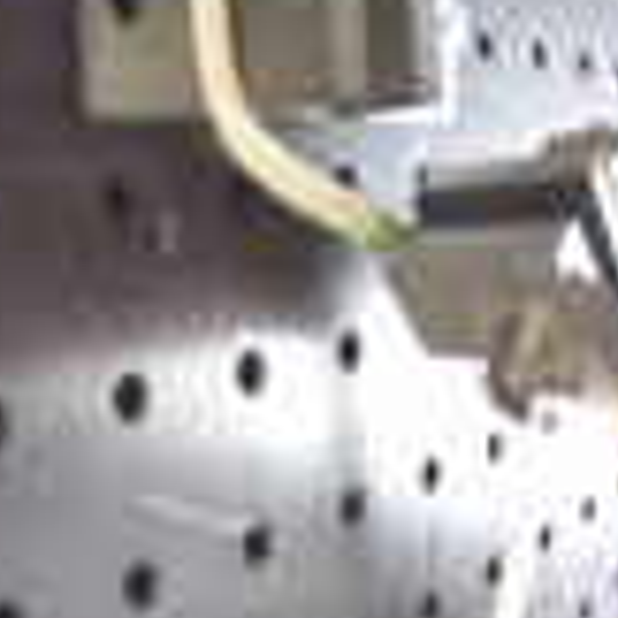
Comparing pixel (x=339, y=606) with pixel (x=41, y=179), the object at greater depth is pixel (x=339, y=606).
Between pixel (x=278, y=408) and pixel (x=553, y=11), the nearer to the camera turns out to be pixel (x=278, y=408).
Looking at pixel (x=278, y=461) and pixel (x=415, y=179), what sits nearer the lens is pixel (x=278, y=461).
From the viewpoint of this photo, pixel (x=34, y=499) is 11.9 cm away.
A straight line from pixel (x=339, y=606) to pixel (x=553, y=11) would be 12.9 cm long.
